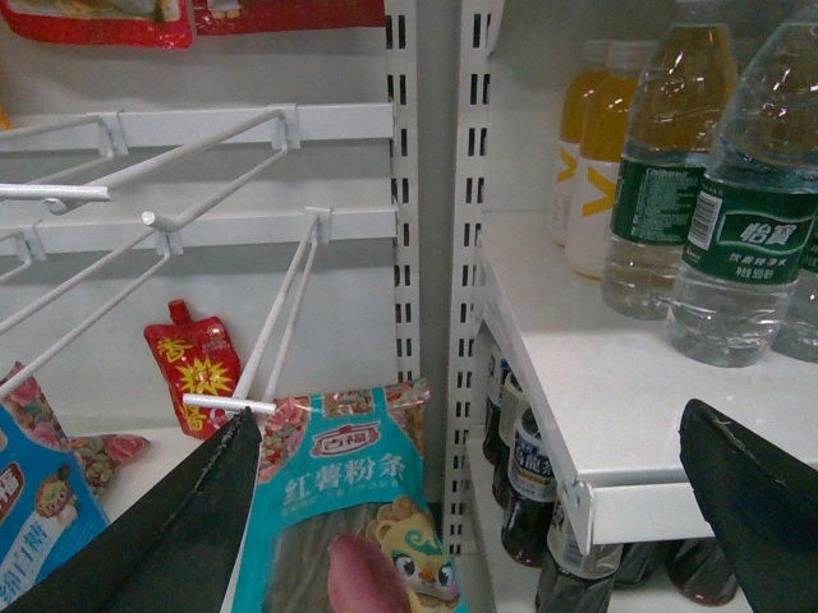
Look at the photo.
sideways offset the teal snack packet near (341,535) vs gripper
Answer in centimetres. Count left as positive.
+7.8
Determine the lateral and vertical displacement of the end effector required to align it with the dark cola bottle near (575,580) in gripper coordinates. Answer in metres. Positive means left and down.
(-0.118, +0.327)
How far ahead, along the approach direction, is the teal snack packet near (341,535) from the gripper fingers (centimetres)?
21.7
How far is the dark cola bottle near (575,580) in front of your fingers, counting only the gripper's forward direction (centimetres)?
17.7
